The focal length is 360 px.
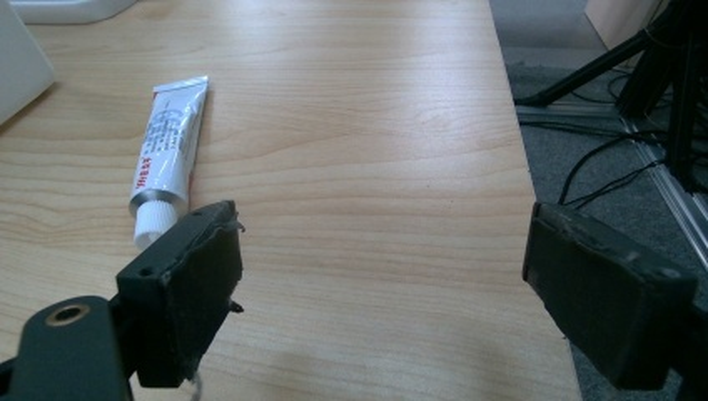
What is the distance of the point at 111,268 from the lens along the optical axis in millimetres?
141

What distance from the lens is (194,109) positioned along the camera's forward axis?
192 millimetres

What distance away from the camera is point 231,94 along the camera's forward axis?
0.22m

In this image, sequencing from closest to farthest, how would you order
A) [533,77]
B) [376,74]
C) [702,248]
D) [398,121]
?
[398,121]
[376,74]
[702,248]
[533,77]

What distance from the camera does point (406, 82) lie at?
221 millimetres

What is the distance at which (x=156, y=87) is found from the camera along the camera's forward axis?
8.58 inches

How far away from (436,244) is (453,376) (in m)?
0.05

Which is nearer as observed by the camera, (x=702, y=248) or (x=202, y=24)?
(x=202, y=24)

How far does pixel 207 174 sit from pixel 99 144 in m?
0.07

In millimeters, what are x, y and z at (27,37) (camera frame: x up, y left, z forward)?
(99, 198, 219)

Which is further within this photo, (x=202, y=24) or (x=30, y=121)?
(x=202, y=24)

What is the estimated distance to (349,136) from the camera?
0.619ft

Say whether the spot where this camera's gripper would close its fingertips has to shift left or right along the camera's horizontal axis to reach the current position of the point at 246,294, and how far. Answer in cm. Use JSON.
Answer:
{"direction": "left", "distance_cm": 4.7}

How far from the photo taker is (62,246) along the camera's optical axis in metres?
0.15

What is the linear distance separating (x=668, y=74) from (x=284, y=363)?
1326 mm

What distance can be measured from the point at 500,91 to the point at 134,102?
0.22 meters

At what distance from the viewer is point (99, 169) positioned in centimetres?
18.3

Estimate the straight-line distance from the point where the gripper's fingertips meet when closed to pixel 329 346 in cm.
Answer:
4.4

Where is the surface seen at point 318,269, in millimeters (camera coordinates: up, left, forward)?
(-26, 13, 136)

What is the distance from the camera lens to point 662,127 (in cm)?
108.2

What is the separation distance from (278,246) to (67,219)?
0.10 m

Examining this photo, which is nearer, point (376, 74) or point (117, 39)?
point (376, 74)

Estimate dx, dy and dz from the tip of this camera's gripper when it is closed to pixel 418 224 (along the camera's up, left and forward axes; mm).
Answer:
(-3, -17, 35)

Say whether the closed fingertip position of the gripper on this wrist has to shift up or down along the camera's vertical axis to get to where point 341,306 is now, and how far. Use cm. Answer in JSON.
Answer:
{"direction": "down", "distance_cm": 3.0}

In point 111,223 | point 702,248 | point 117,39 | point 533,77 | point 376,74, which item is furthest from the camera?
point 533,77

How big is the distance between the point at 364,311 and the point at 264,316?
3.4 cm

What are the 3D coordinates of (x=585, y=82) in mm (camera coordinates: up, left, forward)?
(369, -730, 1134)
